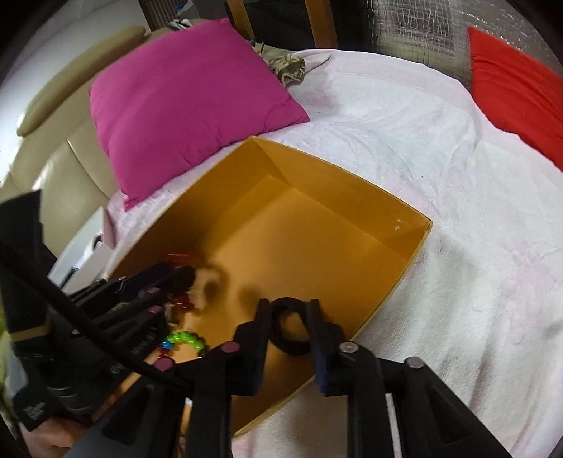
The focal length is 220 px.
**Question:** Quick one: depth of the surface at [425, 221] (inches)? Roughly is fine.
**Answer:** The depth is 5 in.

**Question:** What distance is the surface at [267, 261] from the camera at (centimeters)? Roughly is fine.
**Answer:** The surface at [267, 261] sits about 20 cm away.

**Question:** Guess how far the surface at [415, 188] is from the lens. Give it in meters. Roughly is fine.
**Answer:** 0.21 m or so.

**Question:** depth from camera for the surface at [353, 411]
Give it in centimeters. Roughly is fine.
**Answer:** Maybe 5 cm.

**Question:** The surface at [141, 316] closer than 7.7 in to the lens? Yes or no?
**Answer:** yes

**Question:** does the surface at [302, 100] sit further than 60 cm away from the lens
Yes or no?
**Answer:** no

